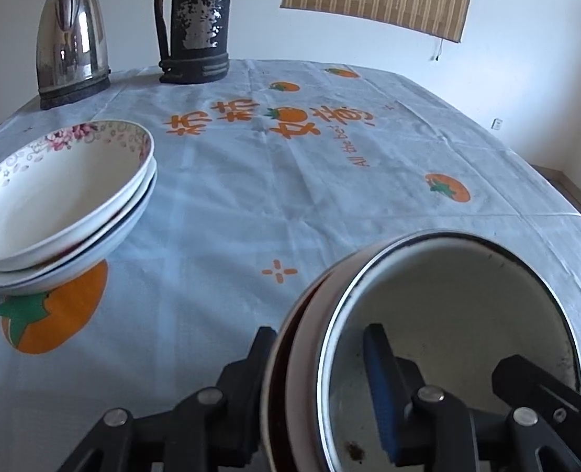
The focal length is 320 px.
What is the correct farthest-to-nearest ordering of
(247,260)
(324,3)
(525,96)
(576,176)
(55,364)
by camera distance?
(576,176)
(525,96)
(324,3)
(247,260)
(55,364)

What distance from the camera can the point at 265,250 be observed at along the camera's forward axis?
0.212 meters

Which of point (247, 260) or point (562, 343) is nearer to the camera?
point (562, 343)

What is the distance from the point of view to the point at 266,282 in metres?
0.192

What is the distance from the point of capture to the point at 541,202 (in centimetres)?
32.1

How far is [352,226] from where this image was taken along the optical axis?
0.239 metres

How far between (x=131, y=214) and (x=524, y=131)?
304.2 centimetres

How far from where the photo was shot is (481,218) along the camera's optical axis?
0.269 m

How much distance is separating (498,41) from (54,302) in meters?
2.631

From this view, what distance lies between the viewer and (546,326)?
0.093 metres

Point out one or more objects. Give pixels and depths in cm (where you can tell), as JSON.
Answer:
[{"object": "pale blue cloth", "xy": [277, 168], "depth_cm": 29.4}, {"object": "black thermos", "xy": [198, 0], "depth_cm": 41.8}, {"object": "steel kettle", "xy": [73, 43]}]

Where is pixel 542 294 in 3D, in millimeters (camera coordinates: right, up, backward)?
(98, -22, -95)

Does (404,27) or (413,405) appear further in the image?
(404,27)

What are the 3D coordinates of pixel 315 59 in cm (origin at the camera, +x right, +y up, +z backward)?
(12.9, 105.4, -169.8)

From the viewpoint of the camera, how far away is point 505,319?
0.106 meters

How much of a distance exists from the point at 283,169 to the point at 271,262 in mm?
121

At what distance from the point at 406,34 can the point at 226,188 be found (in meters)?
1.984

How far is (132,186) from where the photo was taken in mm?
175
